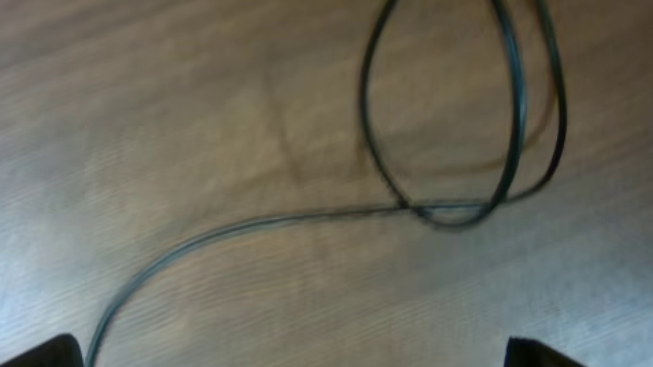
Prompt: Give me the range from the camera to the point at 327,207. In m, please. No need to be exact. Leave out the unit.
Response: 0.22

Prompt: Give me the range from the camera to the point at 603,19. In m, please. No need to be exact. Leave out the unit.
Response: 0.24

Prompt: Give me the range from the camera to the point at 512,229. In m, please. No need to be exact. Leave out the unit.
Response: 0.23

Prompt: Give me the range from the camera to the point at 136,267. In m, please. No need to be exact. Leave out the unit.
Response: 0.21

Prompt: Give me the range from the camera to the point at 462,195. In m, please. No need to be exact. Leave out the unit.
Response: 0.23

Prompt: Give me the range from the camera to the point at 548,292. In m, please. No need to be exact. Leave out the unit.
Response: 0.23

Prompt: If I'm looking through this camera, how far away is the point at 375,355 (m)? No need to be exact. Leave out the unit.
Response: 0.22

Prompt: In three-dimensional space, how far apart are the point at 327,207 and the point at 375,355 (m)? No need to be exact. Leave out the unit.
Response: 0.08

